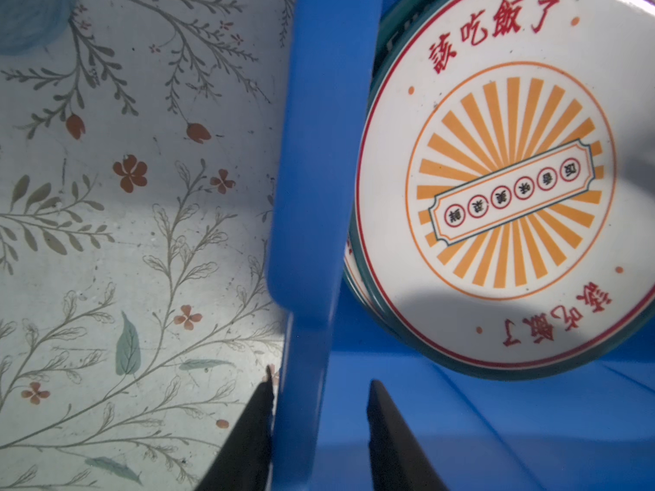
The remaining forward travel before the fingers are even with the blue plastic bin at column 628, row 423 is 3 cm.
To line up with the blue plastic bin at column 628, row 423, the gripper must shift right.
